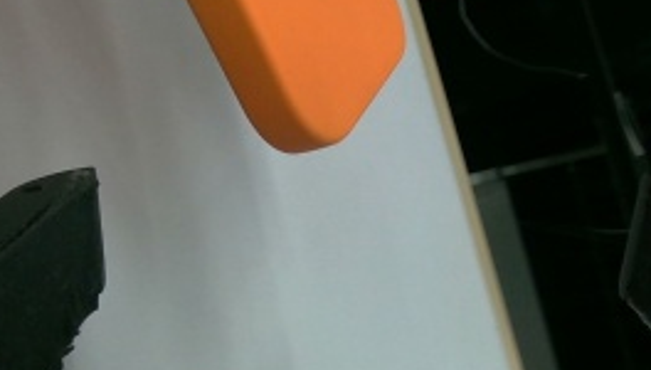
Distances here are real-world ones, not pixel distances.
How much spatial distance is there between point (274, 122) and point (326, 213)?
0.171 meters

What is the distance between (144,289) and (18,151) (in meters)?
0.055

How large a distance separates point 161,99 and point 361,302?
145 mm

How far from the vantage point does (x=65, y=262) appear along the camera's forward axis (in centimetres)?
7.5

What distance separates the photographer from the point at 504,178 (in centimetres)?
166.2

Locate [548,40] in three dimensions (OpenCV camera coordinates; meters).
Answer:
(0.583, -0.379, 1.394)

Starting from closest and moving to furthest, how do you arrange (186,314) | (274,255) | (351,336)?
(186,314)
(274,255)
(351,336)

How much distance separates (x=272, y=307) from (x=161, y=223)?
63 mm

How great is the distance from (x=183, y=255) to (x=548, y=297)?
166.5cm

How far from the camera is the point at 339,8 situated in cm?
11.5

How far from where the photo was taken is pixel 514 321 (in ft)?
5.572

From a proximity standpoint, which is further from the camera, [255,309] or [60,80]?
[255,309]

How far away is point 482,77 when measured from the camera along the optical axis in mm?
1473

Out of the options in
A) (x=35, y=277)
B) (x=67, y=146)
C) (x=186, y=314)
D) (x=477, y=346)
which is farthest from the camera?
(x=477, y=346)

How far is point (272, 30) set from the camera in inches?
3.62

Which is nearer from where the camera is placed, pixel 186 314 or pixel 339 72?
pixel 339 72

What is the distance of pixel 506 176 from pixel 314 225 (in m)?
1.504

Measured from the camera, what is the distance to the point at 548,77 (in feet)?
4.529

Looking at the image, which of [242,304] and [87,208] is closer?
[87,208]

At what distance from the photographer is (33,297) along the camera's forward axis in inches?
2.64

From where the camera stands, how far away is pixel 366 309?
0.278 metres

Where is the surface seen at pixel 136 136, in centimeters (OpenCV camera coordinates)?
(-6.3, -1.6, 17.6)

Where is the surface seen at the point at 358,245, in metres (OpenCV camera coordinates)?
(0.017, 0.031, 0.285)
